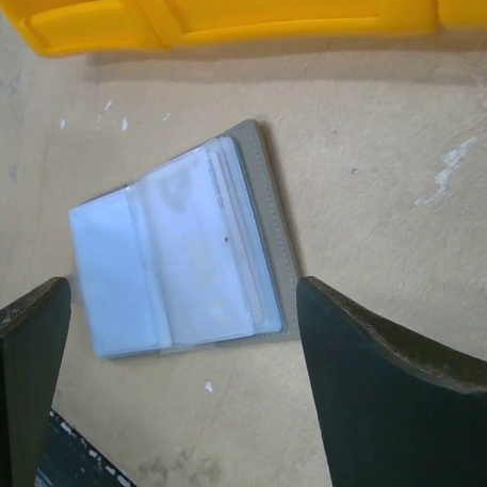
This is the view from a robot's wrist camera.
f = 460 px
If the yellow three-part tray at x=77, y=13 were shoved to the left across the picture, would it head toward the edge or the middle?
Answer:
the edge
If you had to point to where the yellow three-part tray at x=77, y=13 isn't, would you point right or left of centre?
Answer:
right
